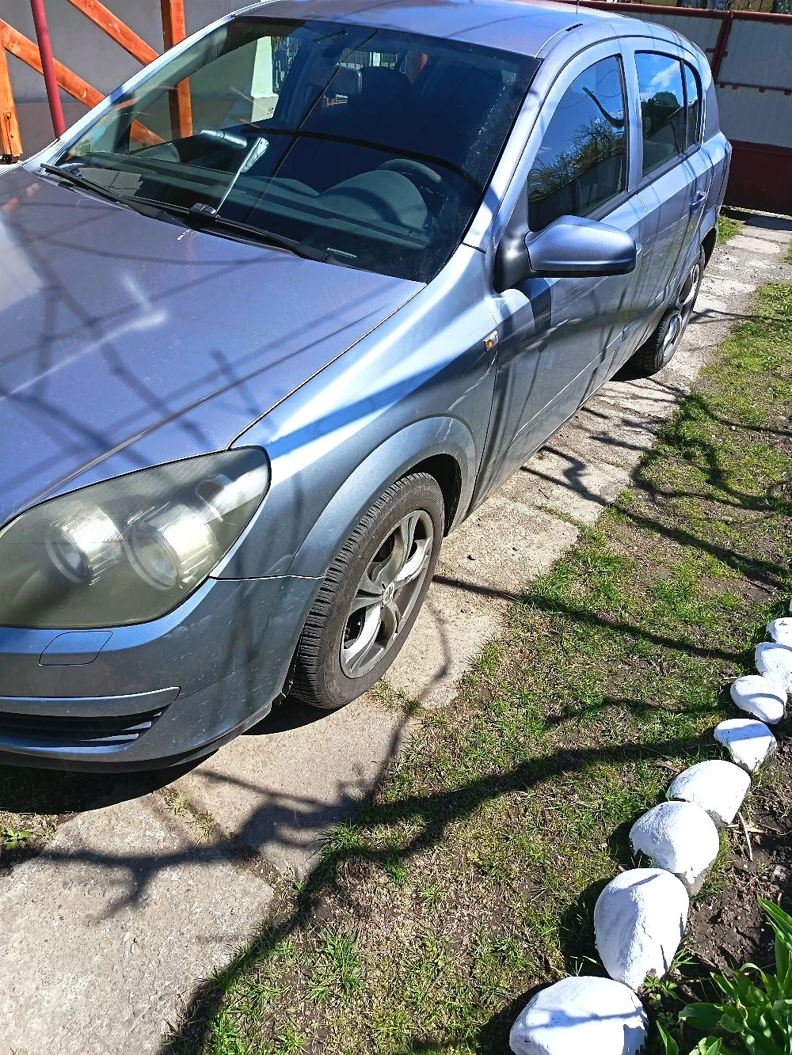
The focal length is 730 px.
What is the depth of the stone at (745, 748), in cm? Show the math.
Edge pixels: (722, 721), (759, 767)
True span ≈ 15.0 cm
Span in pixels = sqrt((759 - 722)^2 + (767 - 721)^2) = 59 px
Depth = focal length * true span / span in pixels = 730 * 15.0 / 59 = 185.6 cm
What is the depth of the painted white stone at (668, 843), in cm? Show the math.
Edge pixels: (636, 821), (706, 876)
True span ≈ 19.6 cm
Span in pixels = sqrt((706 - 636)^2 + (876 - 821)^2) = 89 px
Depth = focal length * true span / span in pixels = 730 * 19.6 / 89 = 160.8 cm
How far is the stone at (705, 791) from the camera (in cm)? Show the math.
Edge pixels: (676, 776), (738, 810)
True span ≈ 16.7 cm
Span in pixels = sqrt((738 - 676)^2 + (810 - 776)^2) = 71 px
Depth = focal length * true span / span in pixels = 730 * 16.7 / 71 = 171.7 cm
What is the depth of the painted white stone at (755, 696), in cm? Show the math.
Edge pixels: (731, 684), (784, 714)
True span ≈ 16.4 cm
Span in pixels = sqrt((784 - 731)^2 + (714 - 684)^2) = 61 px
Depth = focal length * true span / span in pixels = 730 * 16.4 / 61 = 196.3 cm
